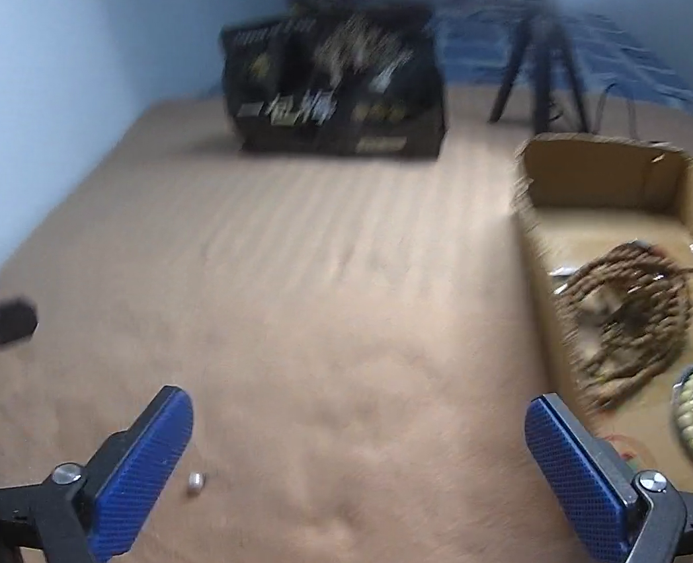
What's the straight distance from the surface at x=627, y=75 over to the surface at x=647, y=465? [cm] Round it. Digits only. 74
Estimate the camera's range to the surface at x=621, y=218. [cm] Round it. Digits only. 28
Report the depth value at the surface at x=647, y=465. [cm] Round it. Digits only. 15
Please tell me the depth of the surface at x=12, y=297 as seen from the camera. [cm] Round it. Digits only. 34
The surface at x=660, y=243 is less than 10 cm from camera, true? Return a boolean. False
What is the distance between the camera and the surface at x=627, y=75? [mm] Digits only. 564
